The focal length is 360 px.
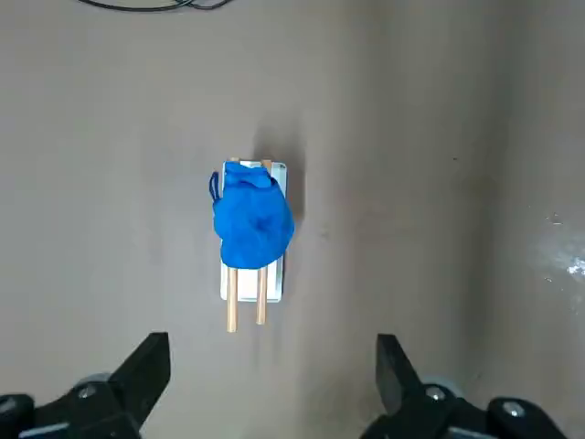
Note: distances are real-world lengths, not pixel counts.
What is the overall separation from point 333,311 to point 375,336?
0.295 feet

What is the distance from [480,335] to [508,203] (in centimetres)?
24.2

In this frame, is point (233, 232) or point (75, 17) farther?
point (75, 17)

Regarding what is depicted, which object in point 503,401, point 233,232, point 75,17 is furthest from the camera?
point 75,17

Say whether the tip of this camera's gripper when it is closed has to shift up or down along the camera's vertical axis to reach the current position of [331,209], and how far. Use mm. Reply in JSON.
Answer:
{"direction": "up", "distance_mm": 76}

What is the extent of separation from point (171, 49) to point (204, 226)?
0.963 ft

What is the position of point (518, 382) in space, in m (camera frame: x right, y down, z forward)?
(0.417, 0.294, 0.652)

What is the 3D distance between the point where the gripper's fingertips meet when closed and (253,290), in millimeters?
441

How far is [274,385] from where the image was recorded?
64.9 centimetres

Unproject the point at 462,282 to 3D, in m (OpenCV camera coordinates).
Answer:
(0.300, 0.102, 0.627)

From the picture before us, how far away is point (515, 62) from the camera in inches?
22.87

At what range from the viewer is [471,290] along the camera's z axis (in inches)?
24.78

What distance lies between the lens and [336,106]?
0.587m

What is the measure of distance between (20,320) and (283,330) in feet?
1.544

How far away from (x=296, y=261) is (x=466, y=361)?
36.6cm

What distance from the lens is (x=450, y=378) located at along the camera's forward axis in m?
0.650

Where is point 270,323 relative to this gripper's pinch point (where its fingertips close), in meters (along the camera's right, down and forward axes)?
(-0.035, 0.126, 0.478)

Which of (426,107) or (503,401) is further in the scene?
(426,107)

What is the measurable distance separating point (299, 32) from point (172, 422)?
72.6 cm

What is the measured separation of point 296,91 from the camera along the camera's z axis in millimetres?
583

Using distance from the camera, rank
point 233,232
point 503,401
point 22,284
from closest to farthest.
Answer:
1. point 503,401
2. point 233,232
3. point 22,284

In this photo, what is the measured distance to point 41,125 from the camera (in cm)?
58.7

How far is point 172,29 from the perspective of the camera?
1.868 feet

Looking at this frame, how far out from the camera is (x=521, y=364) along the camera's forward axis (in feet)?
2.125

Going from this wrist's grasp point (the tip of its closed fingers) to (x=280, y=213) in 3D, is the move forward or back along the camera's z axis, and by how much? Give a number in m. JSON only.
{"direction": "forward", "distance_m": 0.312}

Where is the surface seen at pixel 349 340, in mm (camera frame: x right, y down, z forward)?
(100, 210, 639)
